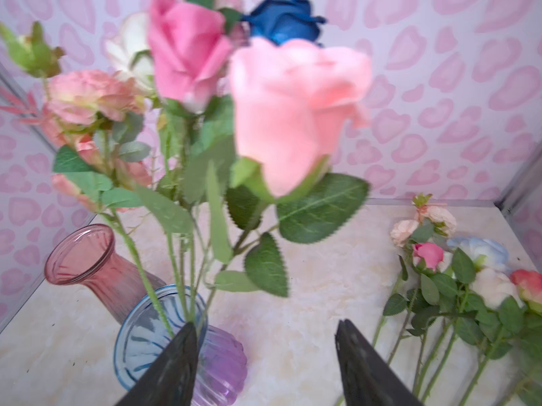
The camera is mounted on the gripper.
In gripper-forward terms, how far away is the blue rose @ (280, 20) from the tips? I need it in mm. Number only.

130

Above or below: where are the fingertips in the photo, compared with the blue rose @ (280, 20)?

Below

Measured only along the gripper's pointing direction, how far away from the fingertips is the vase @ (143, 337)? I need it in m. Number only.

0.105

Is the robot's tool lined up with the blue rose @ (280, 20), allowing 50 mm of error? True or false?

False

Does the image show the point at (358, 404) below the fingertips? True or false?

True

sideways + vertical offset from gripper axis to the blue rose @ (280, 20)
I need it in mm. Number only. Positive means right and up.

[12, 123]

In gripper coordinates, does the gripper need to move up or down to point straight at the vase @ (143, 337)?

down

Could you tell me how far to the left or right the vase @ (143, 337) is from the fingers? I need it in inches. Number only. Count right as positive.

-5.4

